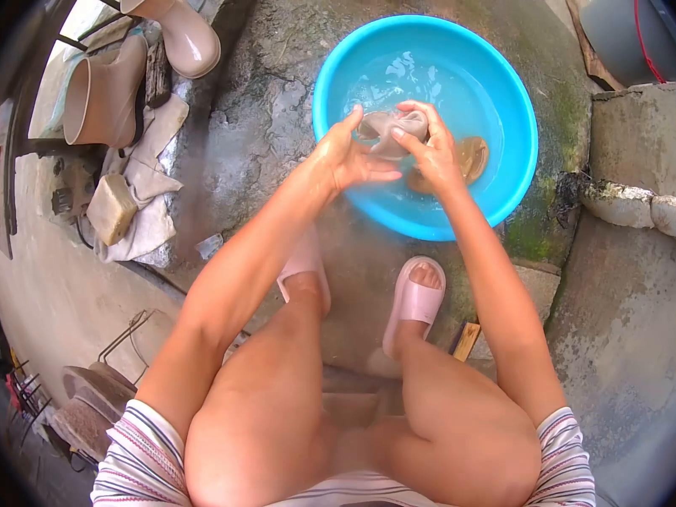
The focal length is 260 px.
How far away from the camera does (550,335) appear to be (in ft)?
1.73

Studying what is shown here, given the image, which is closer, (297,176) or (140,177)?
(297,176)

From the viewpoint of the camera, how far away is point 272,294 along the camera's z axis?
0.56 meters

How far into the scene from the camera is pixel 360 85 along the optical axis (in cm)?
40.5

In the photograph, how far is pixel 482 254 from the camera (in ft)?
0.89

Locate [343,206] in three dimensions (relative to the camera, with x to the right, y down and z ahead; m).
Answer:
(0.010, -0.095, 0.526)

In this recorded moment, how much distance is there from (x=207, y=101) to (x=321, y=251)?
0.39 m

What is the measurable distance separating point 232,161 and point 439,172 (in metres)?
0.38

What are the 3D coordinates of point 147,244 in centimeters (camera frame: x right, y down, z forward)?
(-33.5, -1.5, 36.6)

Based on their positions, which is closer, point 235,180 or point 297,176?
point 297,176

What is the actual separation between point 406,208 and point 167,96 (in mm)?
452

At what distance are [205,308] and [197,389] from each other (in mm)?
80

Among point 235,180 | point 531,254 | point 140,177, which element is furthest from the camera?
point 531,254

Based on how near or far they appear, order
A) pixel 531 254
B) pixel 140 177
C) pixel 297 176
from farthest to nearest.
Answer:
1. pixel 531 254
2. pixel 140 177
3. pixel 297 176

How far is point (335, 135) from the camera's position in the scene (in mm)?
277

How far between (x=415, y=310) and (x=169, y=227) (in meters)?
0.48

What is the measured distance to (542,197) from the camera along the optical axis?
0.48 meters

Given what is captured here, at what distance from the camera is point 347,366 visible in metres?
0.58

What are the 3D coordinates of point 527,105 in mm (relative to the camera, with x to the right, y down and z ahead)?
(352, -281, 331)

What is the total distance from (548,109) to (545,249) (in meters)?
0.36

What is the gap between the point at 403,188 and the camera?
44.5 centimetres

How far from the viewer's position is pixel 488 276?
0.881 feet

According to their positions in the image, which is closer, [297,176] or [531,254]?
[297,176]
